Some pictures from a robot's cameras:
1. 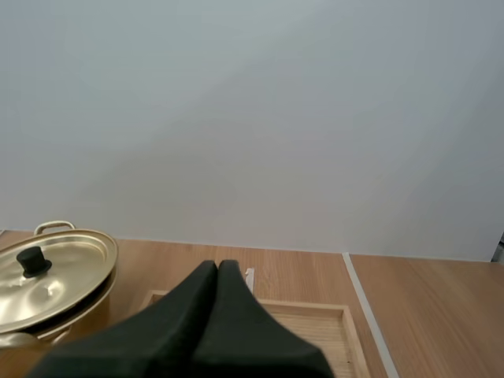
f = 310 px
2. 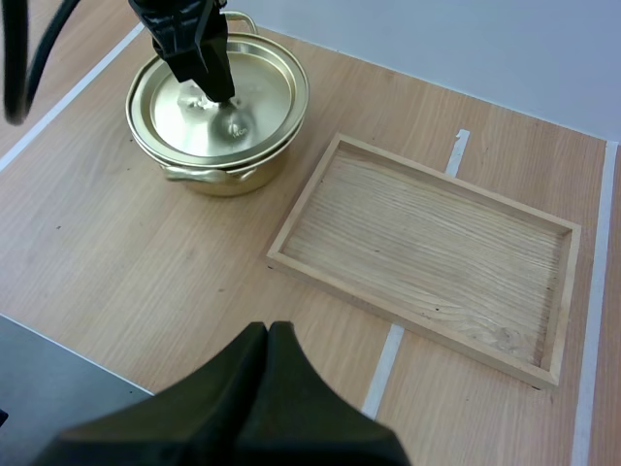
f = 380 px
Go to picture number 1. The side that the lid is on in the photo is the left.
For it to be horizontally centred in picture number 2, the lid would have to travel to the right.
